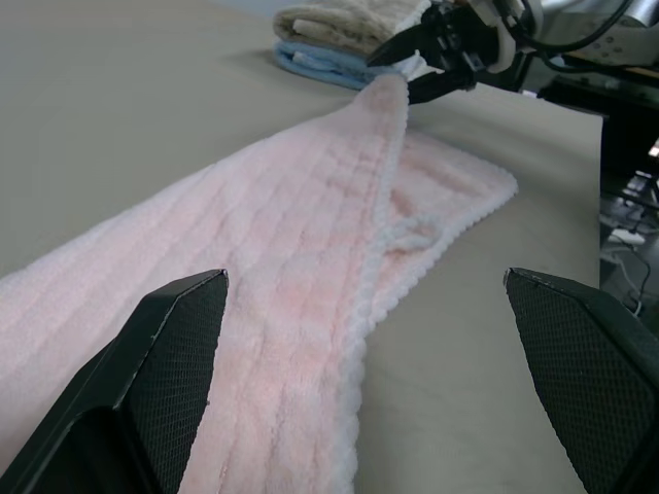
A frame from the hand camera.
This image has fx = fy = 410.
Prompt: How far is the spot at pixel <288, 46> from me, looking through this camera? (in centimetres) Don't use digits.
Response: forty-seven centimetres

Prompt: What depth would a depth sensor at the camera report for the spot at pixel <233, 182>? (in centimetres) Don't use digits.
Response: twenty-two centimetres

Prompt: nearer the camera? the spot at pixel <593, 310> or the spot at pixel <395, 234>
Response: the spot at pixel <593, 310>

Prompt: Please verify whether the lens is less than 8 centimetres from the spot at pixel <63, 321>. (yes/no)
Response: no

